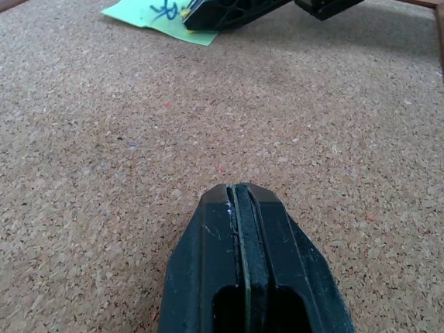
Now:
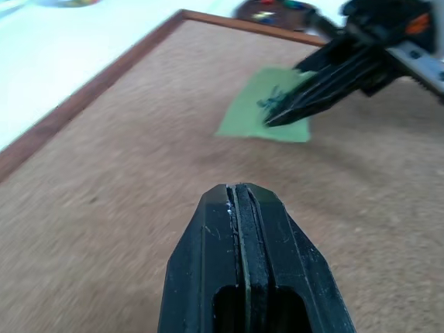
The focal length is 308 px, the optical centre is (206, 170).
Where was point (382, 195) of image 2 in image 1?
[323, 122]
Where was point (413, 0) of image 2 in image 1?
out of view
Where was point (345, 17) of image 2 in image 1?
out of view
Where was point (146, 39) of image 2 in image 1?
out of view
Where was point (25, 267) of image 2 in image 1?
out of view
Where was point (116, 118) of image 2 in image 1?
[8, 35]
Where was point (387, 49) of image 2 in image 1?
out of view
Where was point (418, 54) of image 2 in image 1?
out of view
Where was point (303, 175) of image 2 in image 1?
[225, 97]
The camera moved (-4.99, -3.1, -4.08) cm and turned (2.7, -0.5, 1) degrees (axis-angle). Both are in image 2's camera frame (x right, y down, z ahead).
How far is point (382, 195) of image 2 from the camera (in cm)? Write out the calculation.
In image 1: (323, 122)
Lens distortion: small
Corrected for the turn = (323, 122) rotated by (-2.7, 0.5, -1) degrees = (325, 135)
Disparity in y = 135 - 195 = -60 px
Pixels from centre = 135 - 170 = -35 px
Depth = (focal length * move down - pixels from centre * move ahead) / disparity = (308 * (-3.1) - (-35) * (-4.08)) / (-60) = (-954.8 - 142.8) / (-60) = -1097.6 / (-60) = 18.3 cm
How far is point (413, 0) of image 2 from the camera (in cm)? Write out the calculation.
In image 1: out of view, so can't triangulate
Depth: about 16.3 cm
